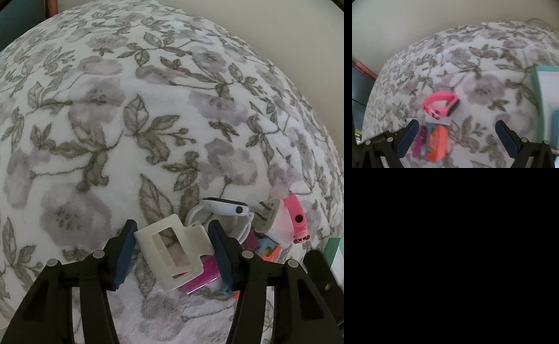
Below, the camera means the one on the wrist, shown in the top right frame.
Which is farther from the spot the photo was taken from, the point at (445, 146) or the point at (479, 84)? Reply in plain English. -> The point at (479, 84), it's more distant.
Find the distance between the point at (493, 110) and the camera. Reply in plain English. -> Somewhere near 137 mm.
The point at (431, 160) — depth? Reply in plain English. -> Its depth is about 111 mm.
Of the point at (419, 57) and the point at (504, 150), is the latter farther from the camera? (Y/N) -> N.
From this vantage point, how far off is the orange box at (436, 143)? Reply in plain English. -> Estimated at 124 mm.
Would you say the pink wristband at (441, 104) sits under 100 mm away from the camera? (Y/N) -> N.
Give the depth of the point at (463, 87) relative to the camera. Reply in plain English. -> About 177 mm from the camera.
Measure the straight-line distance from the orange box at (436, 143) to the pink wristband at (441, 104). Reply in plain English. -> I get 66 mm.
